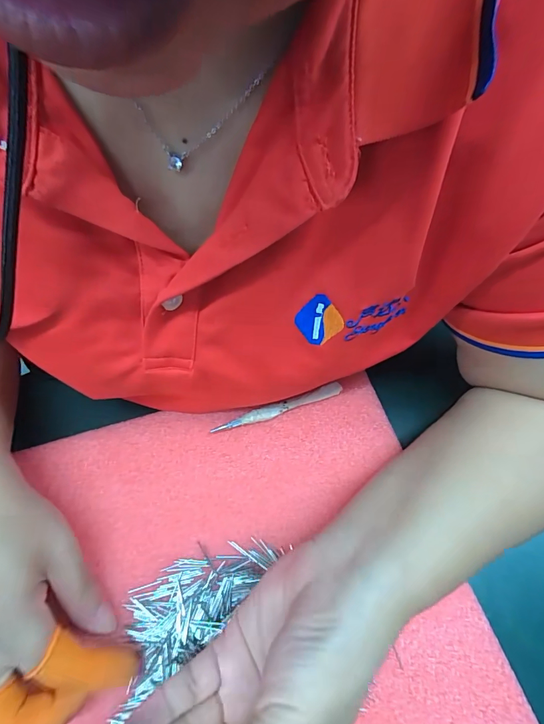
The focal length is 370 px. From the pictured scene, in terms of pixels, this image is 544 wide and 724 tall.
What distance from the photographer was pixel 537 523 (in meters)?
0.208

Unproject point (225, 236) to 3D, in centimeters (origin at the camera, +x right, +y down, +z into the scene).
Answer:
(-2.2, -5.9, 17.6)

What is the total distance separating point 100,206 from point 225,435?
0.188 metres

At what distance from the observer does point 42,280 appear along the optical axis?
0.593 feet

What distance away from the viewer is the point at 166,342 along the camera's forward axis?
0.700 feet

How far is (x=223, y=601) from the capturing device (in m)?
0.240

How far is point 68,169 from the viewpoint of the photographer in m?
0.156

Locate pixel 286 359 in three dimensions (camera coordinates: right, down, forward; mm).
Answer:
(9, -1, 226)

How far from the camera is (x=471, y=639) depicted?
9.19 inches

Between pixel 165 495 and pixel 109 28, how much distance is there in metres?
0.265

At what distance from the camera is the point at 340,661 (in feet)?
0.515

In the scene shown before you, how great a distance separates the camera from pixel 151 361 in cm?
21.8

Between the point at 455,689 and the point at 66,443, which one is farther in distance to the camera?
the point at 66,443

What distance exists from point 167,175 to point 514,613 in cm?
34.0

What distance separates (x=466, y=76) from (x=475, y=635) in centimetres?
29.7

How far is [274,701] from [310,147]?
223 mm

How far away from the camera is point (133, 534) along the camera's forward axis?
262 mm

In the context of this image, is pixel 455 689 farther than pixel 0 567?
Yes

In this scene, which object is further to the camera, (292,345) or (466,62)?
(292,345)

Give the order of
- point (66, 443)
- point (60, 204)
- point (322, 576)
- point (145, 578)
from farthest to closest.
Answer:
point (66, 443) > point (145, 578) > point (322, 576) > point (60, 204)

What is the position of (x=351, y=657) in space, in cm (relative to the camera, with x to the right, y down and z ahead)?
(3.4, 12.6, 15.9)

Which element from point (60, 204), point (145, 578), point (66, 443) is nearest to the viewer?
point (60, 204)

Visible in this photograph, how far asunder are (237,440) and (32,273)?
0.589 feet
